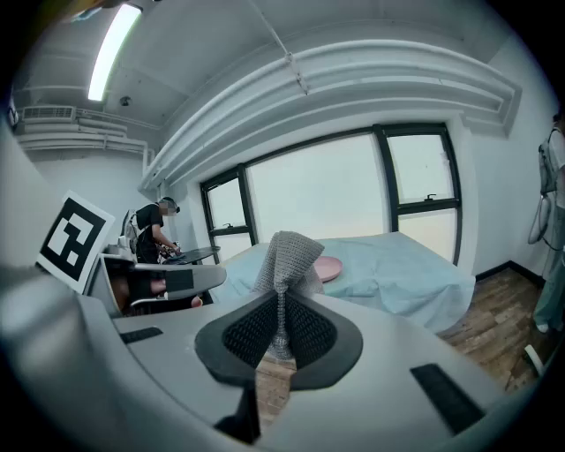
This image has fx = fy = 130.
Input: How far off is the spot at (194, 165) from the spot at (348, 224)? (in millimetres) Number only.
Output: 2300
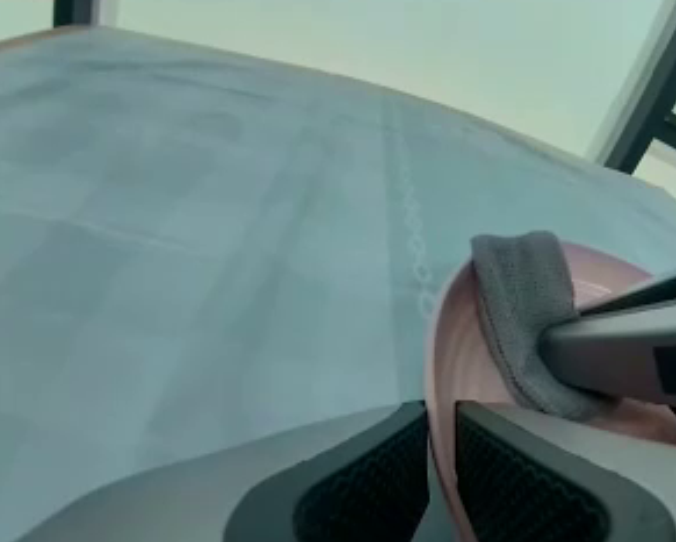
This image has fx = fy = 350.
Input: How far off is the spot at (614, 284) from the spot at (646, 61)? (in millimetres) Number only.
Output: 1032
